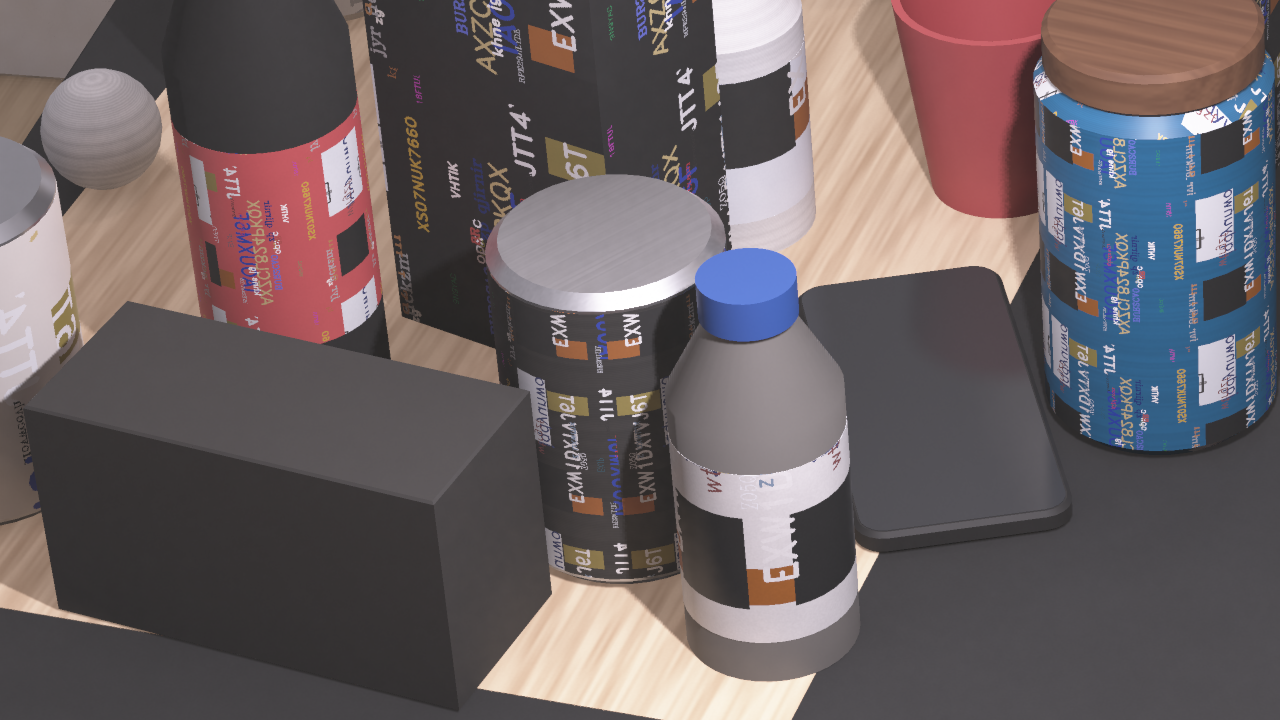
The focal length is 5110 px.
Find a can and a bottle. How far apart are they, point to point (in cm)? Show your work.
Can: at (601, 358), depth ≈ 154.6 cm
Bottle: at (761, 478), depth ≈ 151.0 cm
Difference in the image plane ≈ 5.9 cm
Depth difference = 154.6 − 151.0 = 3.6 cm
Distance = √(difference in the image plane² + depth difference²) = √(5.9² + 3.6²) = 6.9 cm
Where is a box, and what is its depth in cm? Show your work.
Position in the image: (292, 502)
Opposite edges: (30, 446), (548, 562)
Size in pixels = √((548 − 30)² + (562 − 446)²) = 531 px
Actual size ≈ 16.4 cm
Depth = focal length × actual size / size in pixels = 5110 × 16.4 / 531 = 157.8 cm
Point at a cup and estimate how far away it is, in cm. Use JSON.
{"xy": [975, 98], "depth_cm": 171.9}
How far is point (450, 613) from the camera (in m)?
1.53
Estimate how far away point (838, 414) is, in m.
1.52
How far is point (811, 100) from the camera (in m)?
1.83
